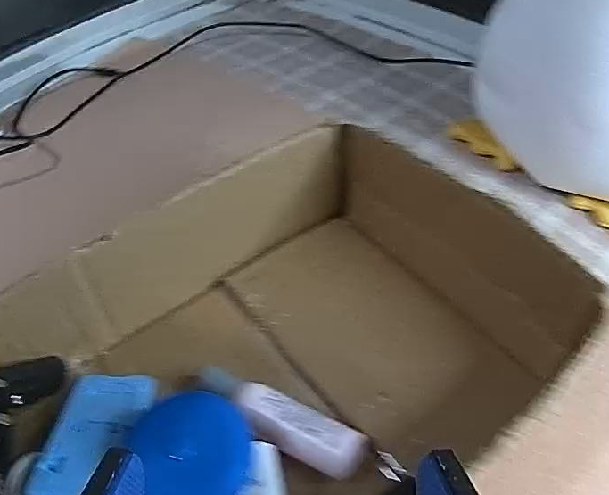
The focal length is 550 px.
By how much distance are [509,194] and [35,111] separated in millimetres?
400

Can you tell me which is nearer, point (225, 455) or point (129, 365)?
point (225, 455)

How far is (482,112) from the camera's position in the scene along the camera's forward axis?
348 mm

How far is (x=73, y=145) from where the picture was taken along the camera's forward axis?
401 millimetres

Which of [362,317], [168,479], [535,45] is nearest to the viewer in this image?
[168,479]

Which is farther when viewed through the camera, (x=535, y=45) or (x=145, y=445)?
(x=535, y=45)

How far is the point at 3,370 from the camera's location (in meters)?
0.20

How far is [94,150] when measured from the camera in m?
0.39

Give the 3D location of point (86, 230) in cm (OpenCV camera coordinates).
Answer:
(-13.5, -1.3, 32.7)

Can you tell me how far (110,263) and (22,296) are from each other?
0.139 ft

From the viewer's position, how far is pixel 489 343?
0.24m

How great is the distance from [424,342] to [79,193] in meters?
0.25

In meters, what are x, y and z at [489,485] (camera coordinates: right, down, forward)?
(0.077, 0.095, 0.201)

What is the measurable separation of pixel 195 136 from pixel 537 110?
0.23 m

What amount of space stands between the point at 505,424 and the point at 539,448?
2.1 cm

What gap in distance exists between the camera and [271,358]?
0.25 metres

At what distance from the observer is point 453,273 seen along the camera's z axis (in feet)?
0.84

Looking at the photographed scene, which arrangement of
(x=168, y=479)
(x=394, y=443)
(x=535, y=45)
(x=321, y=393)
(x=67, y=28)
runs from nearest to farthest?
1. (x=168, y=479)
2. (x=394, y=443)
3. (x=321, y=393)
4. (x=535, y=45)
5. (x=67, y=28)

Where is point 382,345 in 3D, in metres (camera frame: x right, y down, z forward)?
(0.036, 0.044, 0.245)

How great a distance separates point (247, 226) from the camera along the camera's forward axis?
27.6 centimetres

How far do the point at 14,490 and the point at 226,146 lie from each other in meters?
0.27

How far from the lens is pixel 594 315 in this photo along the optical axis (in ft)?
0.61

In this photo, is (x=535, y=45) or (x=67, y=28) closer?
(x=535, y=45)
